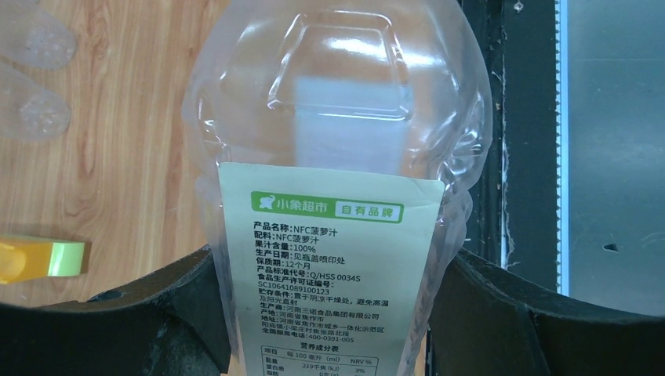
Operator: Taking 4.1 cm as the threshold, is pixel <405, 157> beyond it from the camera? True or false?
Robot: true
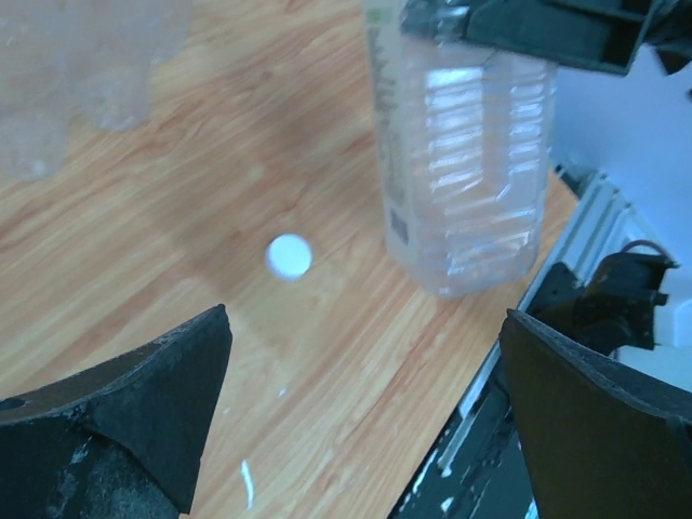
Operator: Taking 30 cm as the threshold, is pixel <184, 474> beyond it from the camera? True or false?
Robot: false
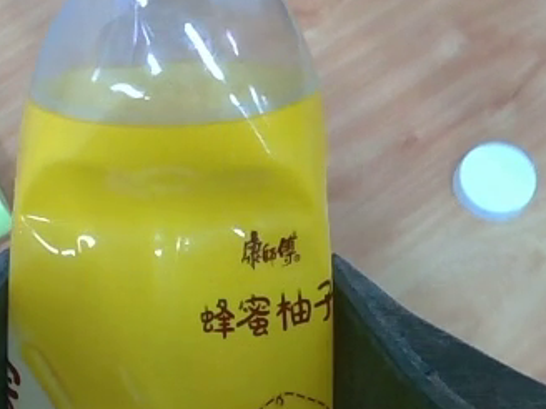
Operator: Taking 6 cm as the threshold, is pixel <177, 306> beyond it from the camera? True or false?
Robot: true
